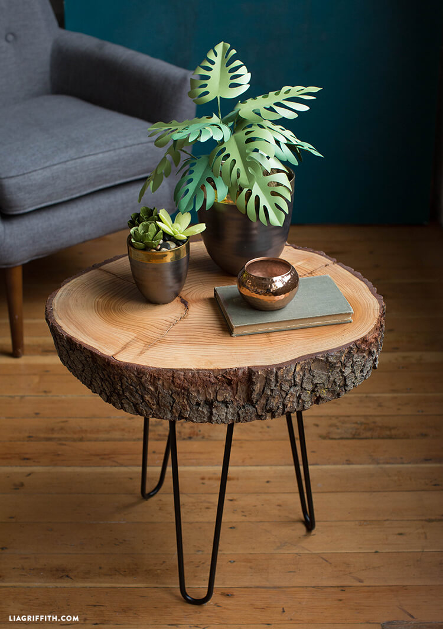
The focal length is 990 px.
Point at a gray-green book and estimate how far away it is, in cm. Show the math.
Position in the image: (294, 315)
Edges: (224, 314), (349, 304)
Span in the image = sqrt((349 - 224)^2 + (314 - 304)^2) = 125 px
Actual span: about 19.6 cm
Distance = focal length * actual span / span in the image = 990 * 19.6 / 125 = 155.2 cm
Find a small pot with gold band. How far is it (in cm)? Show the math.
Position in the image: (159, 272)
Edges: (129, 263), (185, 278)
Span in the image = sqrt((185 - 129)^2 + (278 - 263)^2) = 58 px
Actual span: about 9.1 cm
Distance = focal length * actual span / span in the image = 990 * 9.1 / 58 = 155.3 cm
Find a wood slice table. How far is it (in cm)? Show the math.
Position in the image: (209, 360)
Edges: (56, 344), (367, 375)
Span in the image = sqrt((367 - 56)^2 + (375 - 344)^2) = 313 px
Actual span: about 47.4 cm
Distance = focal length * actual span / span in the image = 990 * 47.4 / 313 = 149.9 cm
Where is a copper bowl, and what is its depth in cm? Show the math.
Position in the image: (267, 283)
Edges: (237, 283), (297, 283)
Span in the image = 297 - 237 = 60 px
Actual span: about 9.4 cm
Distance = focal length * actual span / span in the image = 990 * 9.4 / 60 = 155.1 cm
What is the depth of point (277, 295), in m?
1.522
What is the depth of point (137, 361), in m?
1.466
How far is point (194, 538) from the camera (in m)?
1.816
